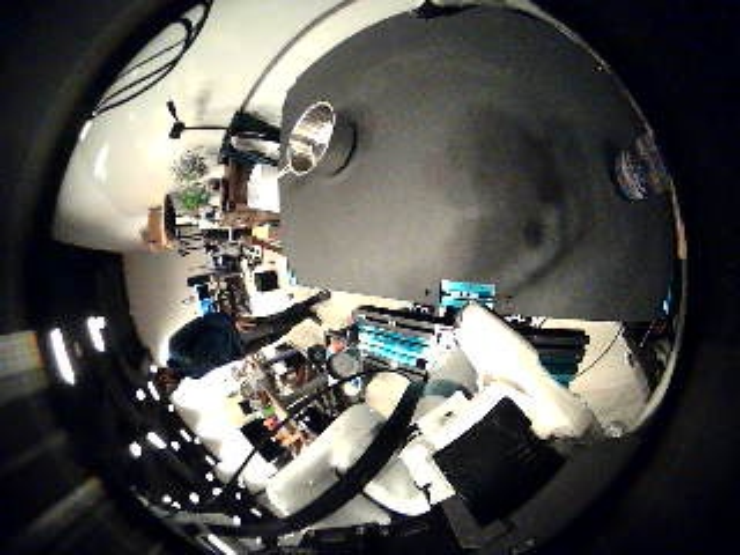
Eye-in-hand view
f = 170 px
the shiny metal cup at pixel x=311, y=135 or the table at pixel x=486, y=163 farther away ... the shiny metal cup
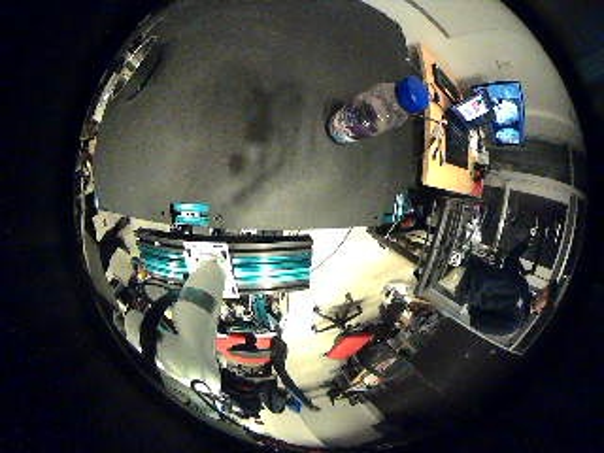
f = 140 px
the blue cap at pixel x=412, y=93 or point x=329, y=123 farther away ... point x=329, y=123
